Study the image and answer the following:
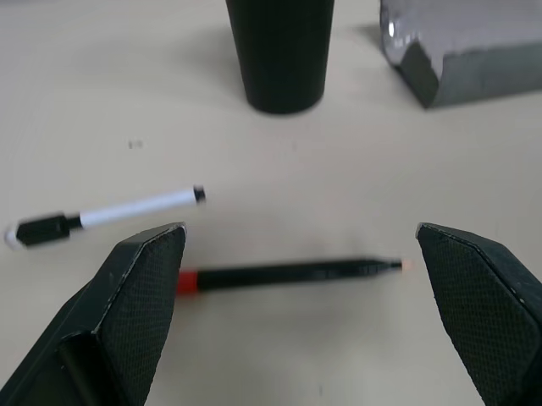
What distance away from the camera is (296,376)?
11.9 centimetres

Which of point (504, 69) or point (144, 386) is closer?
point (144, 386)

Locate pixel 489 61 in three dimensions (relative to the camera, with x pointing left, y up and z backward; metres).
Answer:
(-0.145, 0.096, -0.221)

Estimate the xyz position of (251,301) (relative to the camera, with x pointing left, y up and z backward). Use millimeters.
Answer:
(9, -44, -151)

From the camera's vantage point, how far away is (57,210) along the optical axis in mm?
193

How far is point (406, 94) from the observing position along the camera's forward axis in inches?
9.43

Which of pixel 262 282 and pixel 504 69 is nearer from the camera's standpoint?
pixel 262 282

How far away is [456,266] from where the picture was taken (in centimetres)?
8.1

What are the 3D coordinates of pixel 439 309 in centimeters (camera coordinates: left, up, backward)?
(-4.6, -2.9, -9.0)

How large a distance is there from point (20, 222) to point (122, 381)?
0.17 meters

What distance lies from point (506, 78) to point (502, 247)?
0.22m

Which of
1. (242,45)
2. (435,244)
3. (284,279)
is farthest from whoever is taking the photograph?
(242,45)

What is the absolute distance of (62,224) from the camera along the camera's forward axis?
185 mm

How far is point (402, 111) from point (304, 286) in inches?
5.80

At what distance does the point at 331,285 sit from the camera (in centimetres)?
15.2

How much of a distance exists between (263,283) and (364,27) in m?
0.26

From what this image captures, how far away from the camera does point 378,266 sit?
153mm

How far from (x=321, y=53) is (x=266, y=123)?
5.8 centimetres

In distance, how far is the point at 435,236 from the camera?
9.2 cm

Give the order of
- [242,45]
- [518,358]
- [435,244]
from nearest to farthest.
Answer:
[518,358]
[435,244]
[242,45]

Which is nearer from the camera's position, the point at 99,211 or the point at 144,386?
the point at 144,386

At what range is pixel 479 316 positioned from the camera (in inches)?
2.83

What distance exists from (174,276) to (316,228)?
9.6 cm
